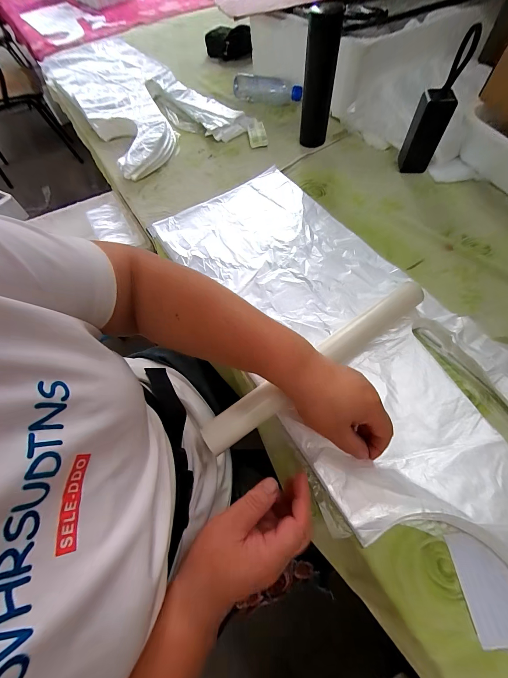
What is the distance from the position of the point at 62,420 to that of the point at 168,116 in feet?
3.07

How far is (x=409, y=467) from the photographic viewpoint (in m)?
0.32

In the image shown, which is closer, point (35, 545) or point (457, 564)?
point (35, 545)

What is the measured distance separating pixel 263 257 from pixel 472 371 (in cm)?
36.3

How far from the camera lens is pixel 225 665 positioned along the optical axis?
0.75 metres

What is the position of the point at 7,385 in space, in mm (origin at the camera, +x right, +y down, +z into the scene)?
(-153, 29, 169)

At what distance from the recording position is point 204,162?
0.69m

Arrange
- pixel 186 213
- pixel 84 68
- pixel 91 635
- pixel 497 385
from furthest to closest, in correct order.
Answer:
pixel 84 68
pixel 186 213
pixel 497 385
pixel 91 635

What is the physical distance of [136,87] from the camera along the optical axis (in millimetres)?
848

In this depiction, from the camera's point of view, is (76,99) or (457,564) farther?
(76,99)

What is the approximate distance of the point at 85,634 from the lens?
0.16 m

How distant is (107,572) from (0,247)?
0.760 ft

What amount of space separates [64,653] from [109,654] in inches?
1.41

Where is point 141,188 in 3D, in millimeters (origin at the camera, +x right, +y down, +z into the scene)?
(-273, -364, 659)

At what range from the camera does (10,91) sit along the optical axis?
1.57 meters

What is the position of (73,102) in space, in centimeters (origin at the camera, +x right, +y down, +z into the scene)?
(-55.9, -73.1, 84.2)

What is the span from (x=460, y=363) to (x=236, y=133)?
0.74 metres

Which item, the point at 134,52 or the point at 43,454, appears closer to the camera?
the point at 43,454

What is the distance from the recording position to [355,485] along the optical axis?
1.036 feet

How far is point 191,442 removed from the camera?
34.9cm

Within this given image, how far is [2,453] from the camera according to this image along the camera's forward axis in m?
0.16

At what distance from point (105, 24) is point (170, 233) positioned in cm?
156.4

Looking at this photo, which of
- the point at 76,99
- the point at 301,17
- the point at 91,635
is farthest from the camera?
the point at 76,99
